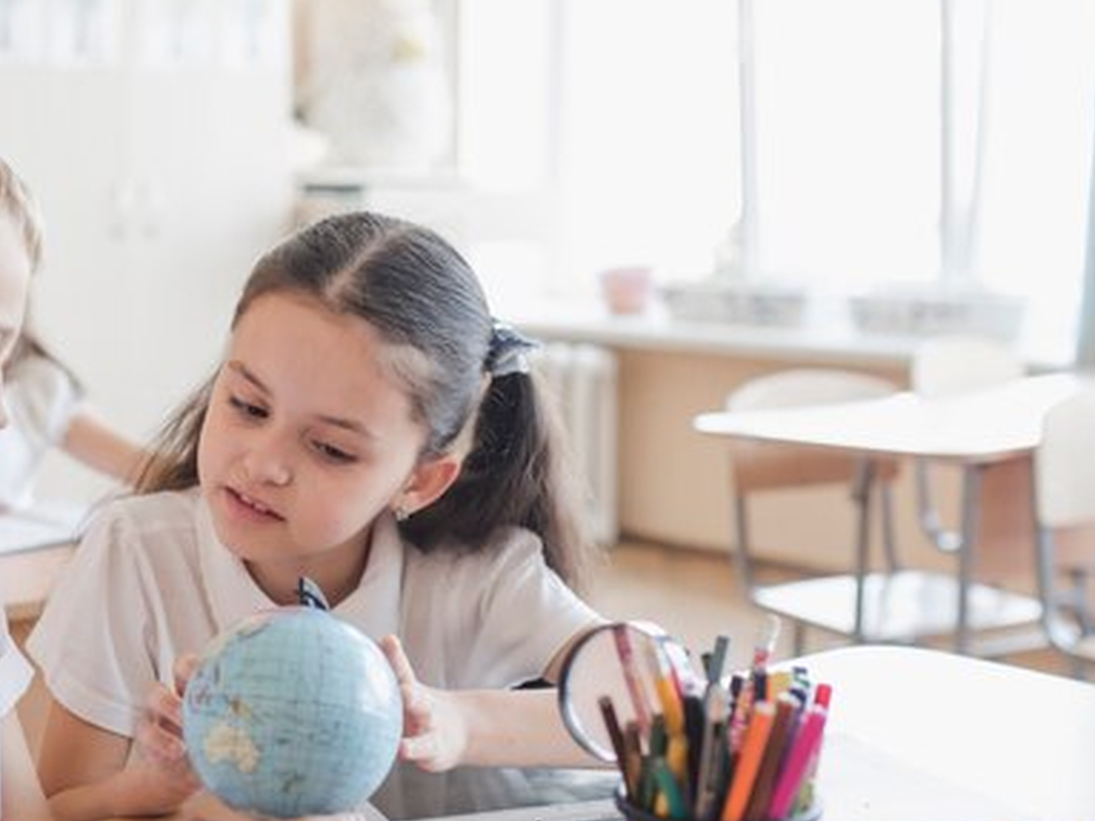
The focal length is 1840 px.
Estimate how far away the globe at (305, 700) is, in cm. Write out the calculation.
Endpoints: (181, 712), (402, 712)
Physical span ≈ 12.4 cm
Span in pixels = 402 - 181 = 221 px
Depth = focal length × physical span / span in pixels = 1840 × 12.4 / 221 = 103.2 cm
